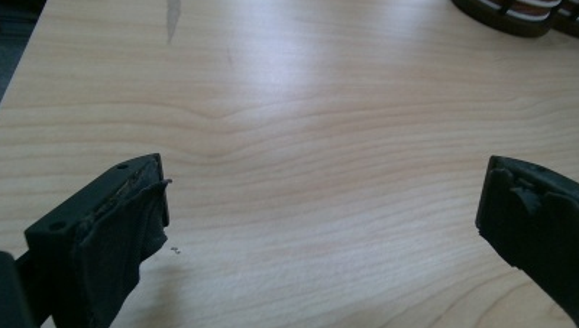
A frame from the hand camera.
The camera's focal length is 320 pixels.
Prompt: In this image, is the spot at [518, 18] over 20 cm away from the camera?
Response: yes

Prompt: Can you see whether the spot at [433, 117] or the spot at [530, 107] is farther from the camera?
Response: the spot at [530, 107]

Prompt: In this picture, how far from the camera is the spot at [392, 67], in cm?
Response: approximately 22.5 cm

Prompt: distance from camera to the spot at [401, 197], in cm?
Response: approximately 15.1 cm

